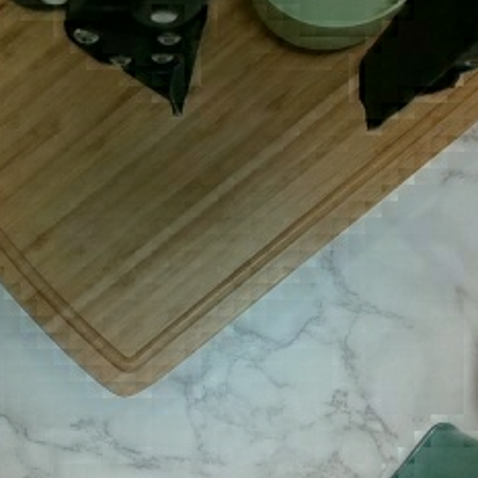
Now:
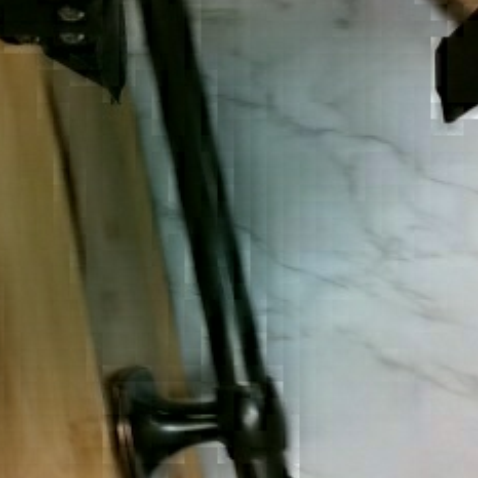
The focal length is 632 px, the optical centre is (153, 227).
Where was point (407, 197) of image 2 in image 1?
[18, 455]
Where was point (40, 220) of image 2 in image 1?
out of view
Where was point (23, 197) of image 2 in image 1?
out of view
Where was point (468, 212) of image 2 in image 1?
[59, 461]
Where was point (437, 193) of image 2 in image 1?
[38, 450]
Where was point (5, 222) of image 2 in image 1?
out of view
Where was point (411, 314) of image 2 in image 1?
out of view
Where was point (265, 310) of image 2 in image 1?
out of view
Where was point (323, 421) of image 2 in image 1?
out of view
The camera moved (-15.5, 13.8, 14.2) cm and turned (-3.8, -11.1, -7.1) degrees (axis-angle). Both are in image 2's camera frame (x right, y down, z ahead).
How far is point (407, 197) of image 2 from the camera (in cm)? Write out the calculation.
Match in image 1: (18, 455)
Lens distortion: small
With the camera's turn undone = (18, 455) rotated by (3.8, 11.1, 7.1) degrees = (120, 393)
Shift in x = 120 − 407 = -287 px
Pixels from centre = 120 − 153 = -33 px
Depth = (focal length × move right − pixels from centre × move ahead) ÷ shift = (632 × (-15.5) − (-33) × 14.2) ÷ (-287) = (-9796 − (-468.6)) ÷ (-287) = -9327.4 ÷ (-287) = 32.5 cm
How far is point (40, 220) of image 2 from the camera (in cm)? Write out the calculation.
Match in image 1: out of view, so can't triangulate
Depth ≈ 23.9 cm
